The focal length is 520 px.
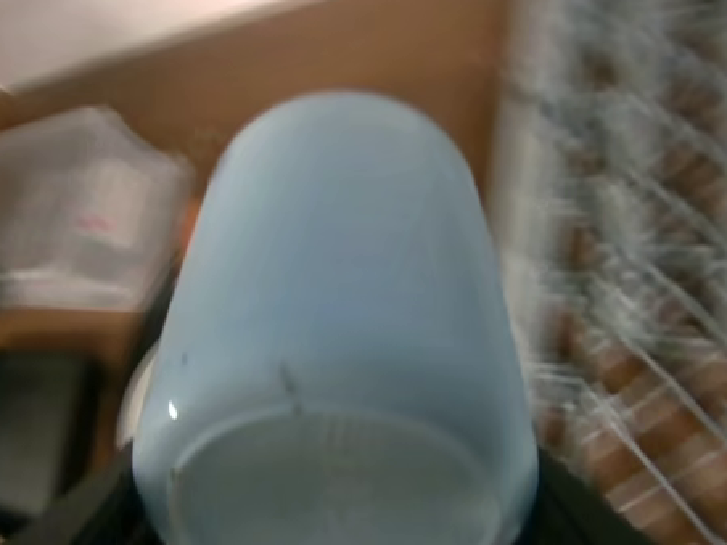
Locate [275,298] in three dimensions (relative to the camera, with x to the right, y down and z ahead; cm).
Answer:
(-1.2, 0.4, 7.3)

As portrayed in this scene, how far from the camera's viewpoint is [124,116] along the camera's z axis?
693 millimetres

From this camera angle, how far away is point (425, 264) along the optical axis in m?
0.082

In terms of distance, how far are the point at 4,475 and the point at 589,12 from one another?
721 mm

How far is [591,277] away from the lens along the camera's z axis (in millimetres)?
341

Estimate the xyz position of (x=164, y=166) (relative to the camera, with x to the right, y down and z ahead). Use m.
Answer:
(-0.234, -0.125, 0.594)

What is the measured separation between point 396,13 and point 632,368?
1.320 ft

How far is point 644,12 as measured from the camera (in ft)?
1.273

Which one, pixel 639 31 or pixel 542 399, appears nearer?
pixel 542 399

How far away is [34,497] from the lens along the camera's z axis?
50.9 cm

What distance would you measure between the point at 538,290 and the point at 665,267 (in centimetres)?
7.2

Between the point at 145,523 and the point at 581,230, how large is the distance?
33.4cm

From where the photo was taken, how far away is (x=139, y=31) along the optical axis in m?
0.713

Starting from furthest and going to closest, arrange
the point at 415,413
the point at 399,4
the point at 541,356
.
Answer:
the point at 399,4 > the point at 541,356 > the point at 415,413

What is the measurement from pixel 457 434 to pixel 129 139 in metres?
0.573

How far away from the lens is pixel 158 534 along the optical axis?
77 millimetres

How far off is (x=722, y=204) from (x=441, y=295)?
12.48 inches

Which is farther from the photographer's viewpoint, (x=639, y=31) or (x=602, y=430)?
(x=639, y=31)

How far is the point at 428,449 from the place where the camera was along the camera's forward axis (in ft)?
0.229

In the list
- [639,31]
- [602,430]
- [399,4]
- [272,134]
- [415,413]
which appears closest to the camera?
[415,413]

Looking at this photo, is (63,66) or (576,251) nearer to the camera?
(576,251)

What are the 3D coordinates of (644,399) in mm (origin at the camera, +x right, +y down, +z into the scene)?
(158, 72, 310)

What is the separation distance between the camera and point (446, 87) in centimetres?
46.9
